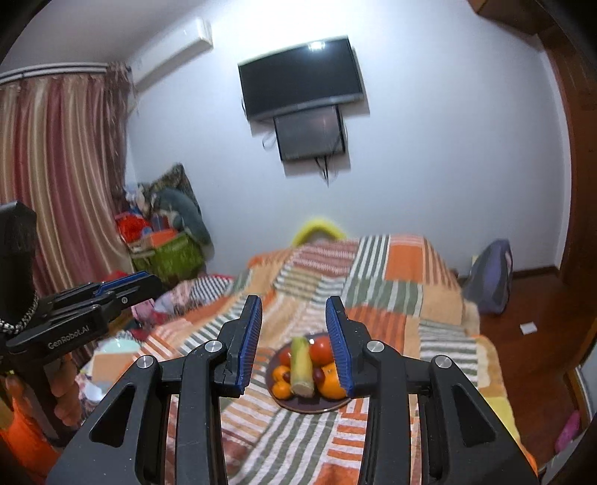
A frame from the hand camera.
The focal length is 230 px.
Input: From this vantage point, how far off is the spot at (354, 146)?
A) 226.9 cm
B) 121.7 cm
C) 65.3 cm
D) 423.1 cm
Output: B) 121.7 cm
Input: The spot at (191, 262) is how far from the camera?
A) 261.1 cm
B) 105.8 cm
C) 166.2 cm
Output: C) 166.2 cm
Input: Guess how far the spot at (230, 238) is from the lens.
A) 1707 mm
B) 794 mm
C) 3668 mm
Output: A) 1707 mm
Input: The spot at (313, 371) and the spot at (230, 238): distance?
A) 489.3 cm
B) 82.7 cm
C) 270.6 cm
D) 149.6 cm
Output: D) 149.6 cm
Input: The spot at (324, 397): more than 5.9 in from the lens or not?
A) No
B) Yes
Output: B) Yes
